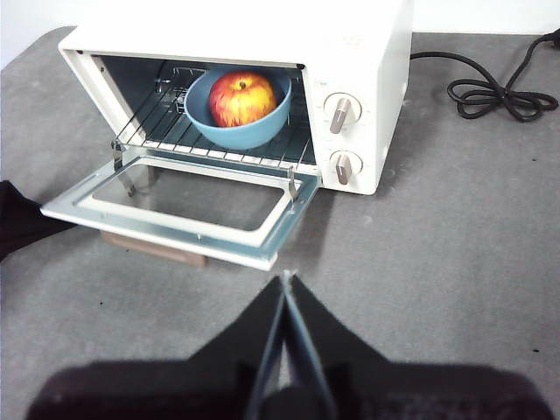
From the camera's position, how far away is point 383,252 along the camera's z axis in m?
0.45

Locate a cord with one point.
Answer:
(489,92)

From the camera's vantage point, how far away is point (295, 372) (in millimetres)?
104

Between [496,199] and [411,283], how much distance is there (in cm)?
15.3

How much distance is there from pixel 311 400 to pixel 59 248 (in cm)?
54.6

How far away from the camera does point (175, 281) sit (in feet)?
1.56

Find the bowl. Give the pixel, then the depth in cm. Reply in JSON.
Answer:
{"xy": [241, 131], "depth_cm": 41.6}

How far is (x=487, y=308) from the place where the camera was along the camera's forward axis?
397 millimetres

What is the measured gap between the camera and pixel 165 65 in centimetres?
55.9

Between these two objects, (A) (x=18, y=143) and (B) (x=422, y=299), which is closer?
(B) (x=422, y=299)

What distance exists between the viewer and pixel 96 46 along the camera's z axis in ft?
1.39

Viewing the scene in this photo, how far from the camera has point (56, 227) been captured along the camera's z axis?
54.9 cm

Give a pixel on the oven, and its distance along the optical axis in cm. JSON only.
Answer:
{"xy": [349, 34], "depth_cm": 36.1}

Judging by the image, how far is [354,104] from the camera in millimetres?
367

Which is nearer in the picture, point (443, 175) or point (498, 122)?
point (443, 175)

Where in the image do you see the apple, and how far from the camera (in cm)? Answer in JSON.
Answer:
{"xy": [241, 98], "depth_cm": 42.1}

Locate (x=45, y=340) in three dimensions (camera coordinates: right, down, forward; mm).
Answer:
(-277, 151, 453)

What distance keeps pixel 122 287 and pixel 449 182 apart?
1.393ft

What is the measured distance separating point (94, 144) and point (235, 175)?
0.31 metres

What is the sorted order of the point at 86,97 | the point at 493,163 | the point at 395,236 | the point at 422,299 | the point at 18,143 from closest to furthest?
the point at 422,299 < the point at 395,236 < the point at 493,163 < the point at 18,143 < the point at 86,97

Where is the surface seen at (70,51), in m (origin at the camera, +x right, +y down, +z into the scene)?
(-0.240, -0.175, 0.439)
